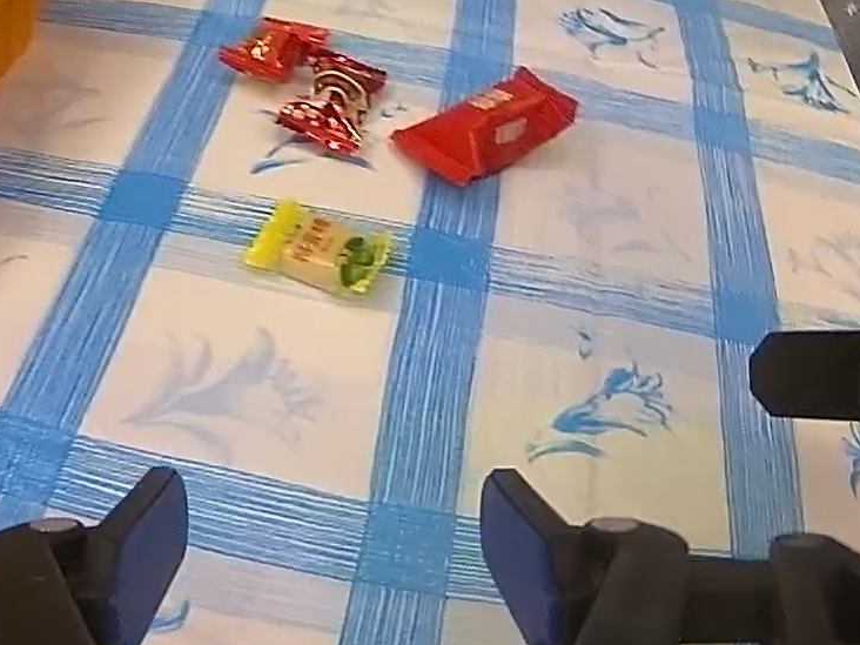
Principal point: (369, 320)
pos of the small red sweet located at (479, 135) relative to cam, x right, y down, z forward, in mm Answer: 53, -52, 324
